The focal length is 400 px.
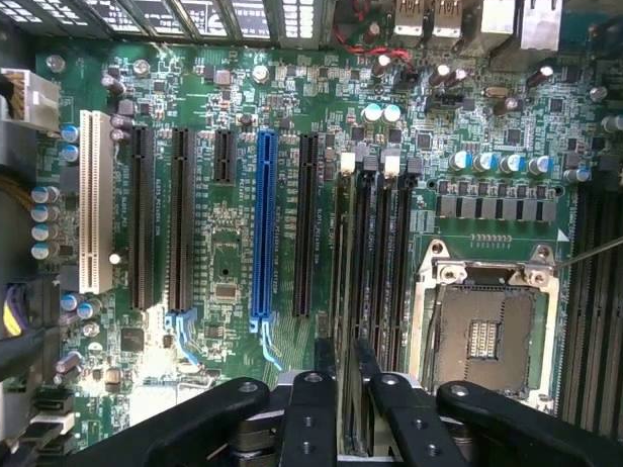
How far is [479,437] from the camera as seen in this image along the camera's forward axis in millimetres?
95

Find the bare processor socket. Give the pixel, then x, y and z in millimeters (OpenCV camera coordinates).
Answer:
[488,333], at (92, 52, 206)

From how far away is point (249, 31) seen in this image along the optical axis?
18.9 centimetres

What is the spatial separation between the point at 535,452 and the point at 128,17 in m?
0.211

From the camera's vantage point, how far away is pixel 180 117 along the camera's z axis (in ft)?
0.641

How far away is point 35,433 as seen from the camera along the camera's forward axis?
0.614ft

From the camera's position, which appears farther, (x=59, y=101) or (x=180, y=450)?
(x=59, y=101)

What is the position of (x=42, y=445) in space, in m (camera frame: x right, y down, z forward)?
(-0.129, 0.102, 0.187)

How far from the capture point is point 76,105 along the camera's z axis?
0.193m

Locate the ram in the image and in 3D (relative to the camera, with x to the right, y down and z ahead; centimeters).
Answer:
(343, 296), at (1.6, 3.2, 20.2)

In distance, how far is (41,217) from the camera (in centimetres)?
18.8

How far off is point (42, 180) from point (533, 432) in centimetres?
22.3

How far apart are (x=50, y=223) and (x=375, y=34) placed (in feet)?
0.593

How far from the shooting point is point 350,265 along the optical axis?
20.1 cm

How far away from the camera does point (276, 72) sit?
196 mm

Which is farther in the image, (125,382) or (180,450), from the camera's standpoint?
(125,382)

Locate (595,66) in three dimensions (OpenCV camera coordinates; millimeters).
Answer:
(143, -84, 200)

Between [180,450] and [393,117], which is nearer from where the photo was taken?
[180,450]

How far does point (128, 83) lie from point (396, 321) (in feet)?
0.585
